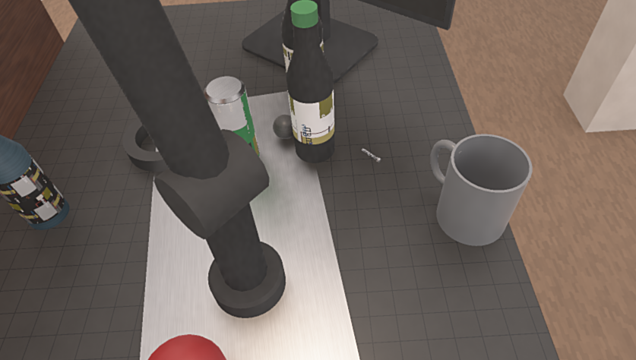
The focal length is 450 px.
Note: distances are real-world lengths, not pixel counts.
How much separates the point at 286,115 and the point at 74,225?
33.1 centimetres

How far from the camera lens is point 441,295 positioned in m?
0.53

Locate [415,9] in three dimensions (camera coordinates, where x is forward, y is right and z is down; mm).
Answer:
(660, 142, -249)

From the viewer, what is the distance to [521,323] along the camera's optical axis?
0.50m

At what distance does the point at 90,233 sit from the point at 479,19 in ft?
6.50

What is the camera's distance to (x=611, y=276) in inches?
49.36

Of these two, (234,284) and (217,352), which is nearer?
(217,352)

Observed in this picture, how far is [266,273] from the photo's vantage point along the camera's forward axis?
1.696ft

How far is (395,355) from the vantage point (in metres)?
0.49

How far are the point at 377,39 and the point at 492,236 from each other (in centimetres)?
44.9

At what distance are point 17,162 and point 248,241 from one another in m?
0.31

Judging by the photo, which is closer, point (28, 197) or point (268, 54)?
point (28, 197)

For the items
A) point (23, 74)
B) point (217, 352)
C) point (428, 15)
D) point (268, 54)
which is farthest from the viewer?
point (23, 74)

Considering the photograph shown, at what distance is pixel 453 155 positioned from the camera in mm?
520

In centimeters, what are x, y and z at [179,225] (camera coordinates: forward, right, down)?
(60.9, -18.6, 6.1)

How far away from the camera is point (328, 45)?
83.6 centimetres

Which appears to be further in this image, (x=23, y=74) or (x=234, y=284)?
(x=23, y=74)

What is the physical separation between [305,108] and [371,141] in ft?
0.48

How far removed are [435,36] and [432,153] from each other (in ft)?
1.20

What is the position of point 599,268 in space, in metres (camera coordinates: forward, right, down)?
(1.271, 0.789, 0.249)

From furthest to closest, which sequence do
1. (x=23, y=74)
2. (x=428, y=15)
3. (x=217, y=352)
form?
1. (x=23, y=74)
2. (x=428, y=15)
3. (x=217, y=352)

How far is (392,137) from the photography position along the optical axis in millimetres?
694

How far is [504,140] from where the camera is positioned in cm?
53.2
